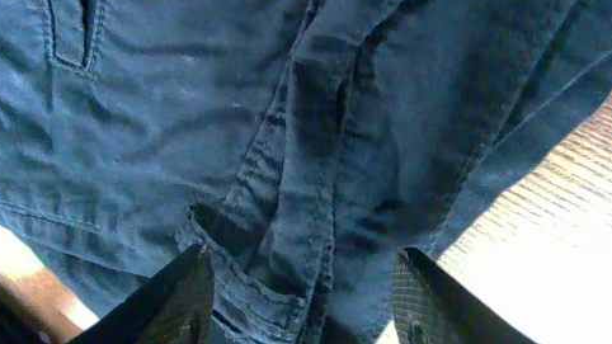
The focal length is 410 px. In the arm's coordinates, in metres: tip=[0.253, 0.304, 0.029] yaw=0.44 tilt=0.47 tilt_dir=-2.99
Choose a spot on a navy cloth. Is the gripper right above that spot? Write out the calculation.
Navy cloth: at (262, 72)
Going straight down, the gripper lands at: (336, 221)
Error right in the image ≈ -0.024 m
Error up in the image ≈ 0.039 m
Image right, in the arm's axes = (cos(yaw), sin(yaw)) = (cos(0.44), sin(0.44)) = (0.905, 0.426)
Image up, in the arm's axes = (-sin(yaw), cos(yaw)) = (-0.426, 0.905)
Move = error right × image right + error up × image up = -0.024 × (0.905, 0.426) + 0.039 × (-0.426, 0.905) = (-0.038, 0.025) m
Goal = tip + move = (0.253, 0.304) + (-0.038, 0.025) = (0.215, 0.329) m
Length of the move = √((-0.038)² + 0.025²) = 0.045 m
Lined up (within 0.02 m)? 0.045 ≥ 0.02, so no
